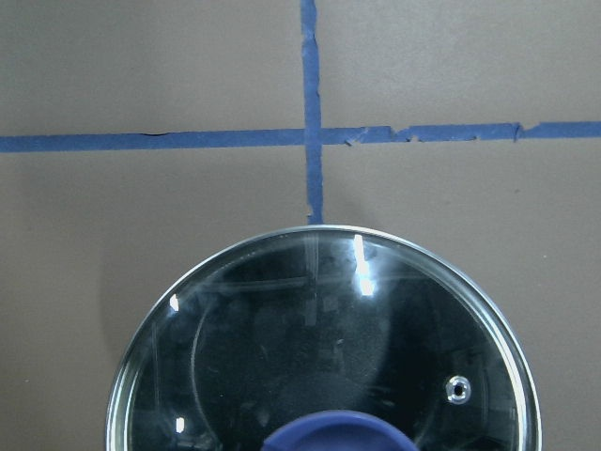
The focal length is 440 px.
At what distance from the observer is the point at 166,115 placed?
10.47 inches

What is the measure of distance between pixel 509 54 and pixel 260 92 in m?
0.154

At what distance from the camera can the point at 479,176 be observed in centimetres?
26.7

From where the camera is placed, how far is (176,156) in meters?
0.266

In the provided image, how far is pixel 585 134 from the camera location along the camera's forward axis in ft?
0.874

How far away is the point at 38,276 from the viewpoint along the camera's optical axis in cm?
26.6

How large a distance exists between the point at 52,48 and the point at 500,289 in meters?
0.311

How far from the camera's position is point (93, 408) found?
266 mm

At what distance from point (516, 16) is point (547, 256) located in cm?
14.8

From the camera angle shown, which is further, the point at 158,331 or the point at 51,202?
the point at 51,202

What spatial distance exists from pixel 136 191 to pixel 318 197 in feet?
0.364

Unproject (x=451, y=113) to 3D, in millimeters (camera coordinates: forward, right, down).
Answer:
(266, 92, -70)

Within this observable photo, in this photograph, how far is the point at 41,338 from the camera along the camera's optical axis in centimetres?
26.6

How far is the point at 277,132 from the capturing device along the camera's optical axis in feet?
0.874

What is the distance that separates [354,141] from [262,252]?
0.093 meters

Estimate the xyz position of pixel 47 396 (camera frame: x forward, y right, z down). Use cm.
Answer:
(26.6, -15.5, 10.3)

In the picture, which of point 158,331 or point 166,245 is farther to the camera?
point 166,245

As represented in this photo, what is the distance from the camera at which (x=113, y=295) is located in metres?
0.266

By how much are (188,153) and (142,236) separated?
58 mm

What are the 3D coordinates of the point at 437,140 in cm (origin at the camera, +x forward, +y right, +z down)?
(26.6, 8.3, -5.3)
